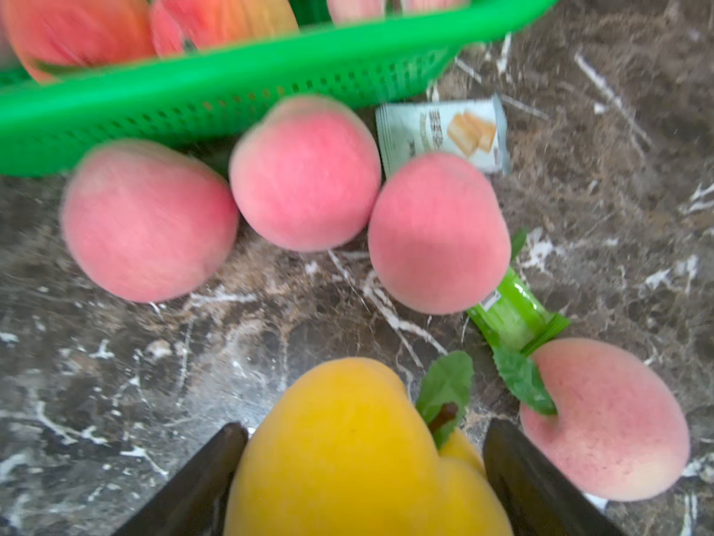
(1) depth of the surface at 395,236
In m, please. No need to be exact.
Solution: 0.14 m.
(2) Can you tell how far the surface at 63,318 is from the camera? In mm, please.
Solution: 200 mm.
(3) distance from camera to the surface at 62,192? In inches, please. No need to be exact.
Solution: 8 in.
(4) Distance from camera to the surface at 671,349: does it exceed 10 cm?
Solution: Yes.
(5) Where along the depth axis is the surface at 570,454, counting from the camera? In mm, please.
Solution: 147 mm.
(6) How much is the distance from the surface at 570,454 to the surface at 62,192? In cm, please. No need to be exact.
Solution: 33 cm.
